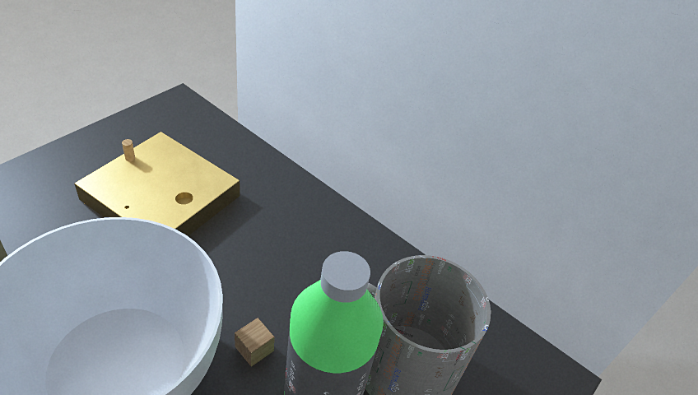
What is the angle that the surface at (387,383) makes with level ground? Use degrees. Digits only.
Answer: 90
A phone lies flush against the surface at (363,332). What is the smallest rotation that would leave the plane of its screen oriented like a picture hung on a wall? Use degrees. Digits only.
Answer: 28
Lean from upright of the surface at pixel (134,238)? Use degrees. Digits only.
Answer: 7
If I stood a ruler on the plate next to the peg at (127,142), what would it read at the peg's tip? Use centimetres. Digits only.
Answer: 2
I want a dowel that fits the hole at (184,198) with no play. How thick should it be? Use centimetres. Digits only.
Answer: 2
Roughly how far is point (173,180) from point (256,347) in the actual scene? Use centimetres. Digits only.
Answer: 22
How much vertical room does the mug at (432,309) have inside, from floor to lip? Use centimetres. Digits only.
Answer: 10
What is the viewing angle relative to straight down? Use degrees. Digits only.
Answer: 45
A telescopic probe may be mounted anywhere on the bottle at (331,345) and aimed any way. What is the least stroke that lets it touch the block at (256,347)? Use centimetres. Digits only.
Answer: 3
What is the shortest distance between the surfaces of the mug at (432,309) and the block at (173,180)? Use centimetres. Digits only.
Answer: 18
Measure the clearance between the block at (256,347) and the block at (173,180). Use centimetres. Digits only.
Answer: 12
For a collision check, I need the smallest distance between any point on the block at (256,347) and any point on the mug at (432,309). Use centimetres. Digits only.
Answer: 6
